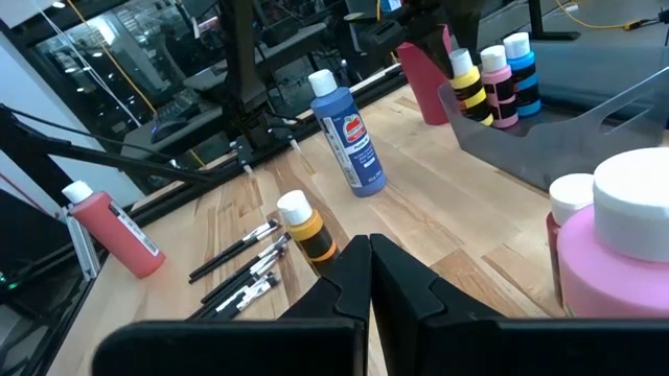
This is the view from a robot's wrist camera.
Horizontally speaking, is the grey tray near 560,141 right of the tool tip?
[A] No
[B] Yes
[B]

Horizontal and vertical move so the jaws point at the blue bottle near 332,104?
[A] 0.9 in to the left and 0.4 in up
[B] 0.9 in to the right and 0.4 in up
[A]

